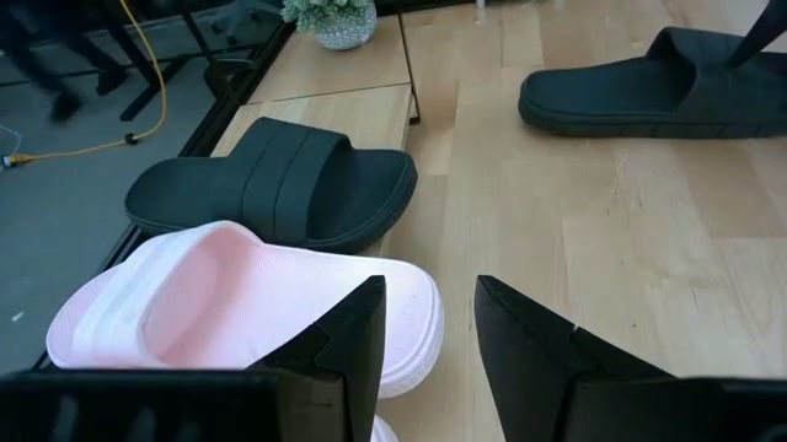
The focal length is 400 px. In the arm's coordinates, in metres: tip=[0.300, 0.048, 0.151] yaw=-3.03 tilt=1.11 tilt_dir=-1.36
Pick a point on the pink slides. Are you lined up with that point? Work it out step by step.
Pink slides: at (235, 308)
Spot straight below the gripper: below the picture
Offset right in the picture ≈ -0.129 m
Offset up in the picture ≈ 0.066 m
Picture right, in the arm's axes = (cos(yaw), sin(yaw)) = (cos(-3.03), sin(-3.03)) = (-0.994, -0.111)
Picture up, in the arm's axes = (-sin(yaw), cos(yaw)) = (0.111, -0.994)
Move = offset right × picture right + offset up × picture up = -0.129 × (-0.994, -0.111) + 0.066 × (0.111, -0.994) = (0.136, -0.051) m
Goal = tip + move = (0.300, 0.048) + (0.136, -0.051) = (0.436, -0.003) m
Distance to move = √(0.136² + (-0.051)²) = 0.145 m
Lined up (within 0.02 m)? 0.145 ≥ 0.02, so no
